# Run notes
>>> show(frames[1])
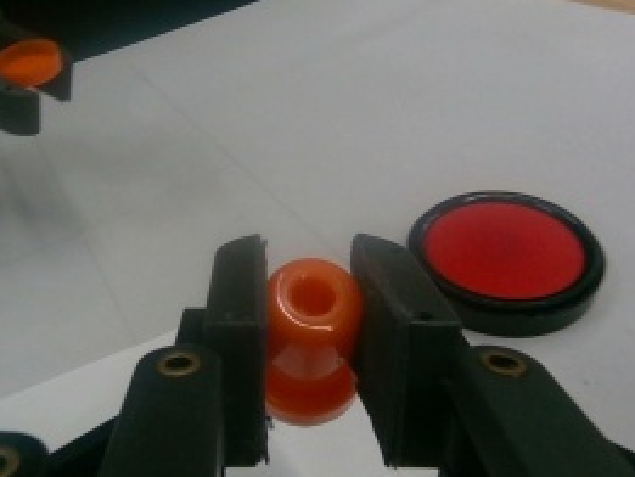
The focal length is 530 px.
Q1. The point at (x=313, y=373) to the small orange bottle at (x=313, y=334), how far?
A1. 0.3 inches

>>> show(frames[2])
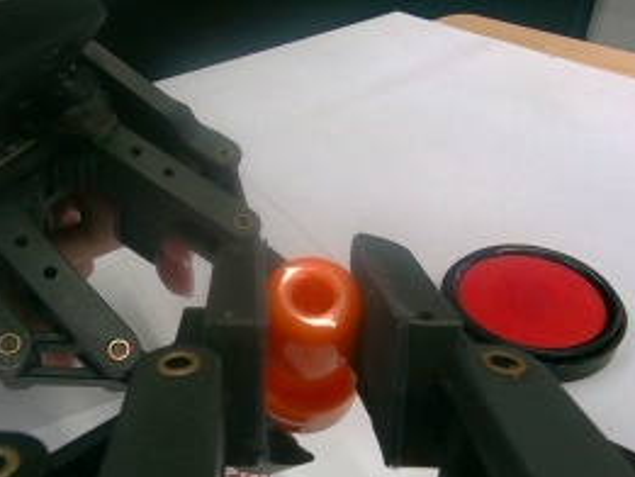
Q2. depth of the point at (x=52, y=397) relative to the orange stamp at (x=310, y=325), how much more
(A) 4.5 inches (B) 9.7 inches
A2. (A) 4.5 inches

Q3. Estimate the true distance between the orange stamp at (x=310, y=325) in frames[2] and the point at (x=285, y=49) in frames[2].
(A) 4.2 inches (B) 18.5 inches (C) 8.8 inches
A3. (B) 18.5 inches

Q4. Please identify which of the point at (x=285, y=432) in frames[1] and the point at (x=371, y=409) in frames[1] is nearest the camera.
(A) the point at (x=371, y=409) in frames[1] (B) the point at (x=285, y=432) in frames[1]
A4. (A) the point at (x=371, y=409) in frames[1]

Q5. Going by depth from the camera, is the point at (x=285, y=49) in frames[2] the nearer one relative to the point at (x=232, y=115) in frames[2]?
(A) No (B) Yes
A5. (A) No

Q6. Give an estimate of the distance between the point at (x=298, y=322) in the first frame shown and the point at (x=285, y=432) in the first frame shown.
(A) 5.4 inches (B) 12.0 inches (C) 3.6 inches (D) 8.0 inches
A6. (C) 3.6 inches

